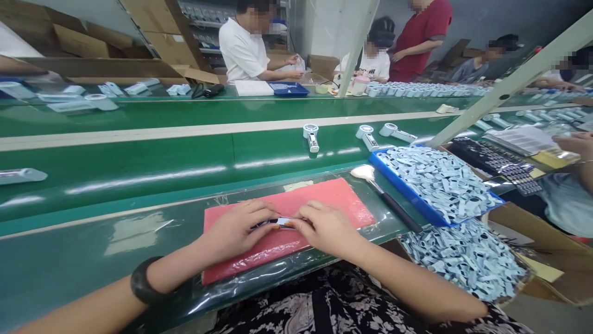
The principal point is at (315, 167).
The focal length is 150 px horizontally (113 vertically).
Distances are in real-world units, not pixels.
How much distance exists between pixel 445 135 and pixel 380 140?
254 millimetres

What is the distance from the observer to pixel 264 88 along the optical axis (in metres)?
0.86

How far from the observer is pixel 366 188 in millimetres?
433

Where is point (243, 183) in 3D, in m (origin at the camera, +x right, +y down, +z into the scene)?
(-0.197, 0.058, 0.399)

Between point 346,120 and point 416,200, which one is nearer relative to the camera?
point 416,200

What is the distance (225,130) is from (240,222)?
0.50 meters

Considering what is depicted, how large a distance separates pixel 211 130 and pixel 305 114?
0.89 metres

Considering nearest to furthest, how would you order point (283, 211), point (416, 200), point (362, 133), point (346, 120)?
1. point (283, 211)
2. point (416, 200)
3. point (362, 133)
4. point (346, 120)

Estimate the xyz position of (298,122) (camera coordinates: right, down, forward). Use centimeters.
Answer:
(-8.1, -26.2, 65.6)

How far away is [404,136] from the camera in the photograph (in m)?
0.64

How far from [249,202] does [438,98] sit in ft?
5.96

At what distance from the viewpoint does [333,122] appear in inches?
25.85

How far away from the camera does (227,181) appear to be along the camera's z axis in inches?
15.49

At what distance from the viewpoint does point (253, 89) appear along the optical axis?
0.84 metres

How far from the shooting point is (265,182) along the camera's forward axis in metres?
0.41

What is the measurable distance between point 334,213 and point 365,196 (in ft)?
0.62

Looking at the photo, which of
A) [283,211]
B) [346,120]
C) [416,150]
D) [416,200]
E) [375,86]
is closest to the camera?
[283,211]

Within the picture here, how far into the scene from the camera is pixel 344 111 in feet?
3.91

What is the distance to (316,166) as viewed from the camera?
0.48 m

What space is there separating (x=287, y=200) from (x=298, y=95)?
900mm

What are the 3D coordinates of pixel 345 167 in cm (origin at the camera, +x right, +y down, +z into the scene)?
(9.5, 0.4, 48.0)

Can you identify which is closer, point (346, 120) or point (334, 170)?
point (334, 170)

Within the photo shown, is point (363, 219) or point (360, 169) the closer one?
point (363, 219)
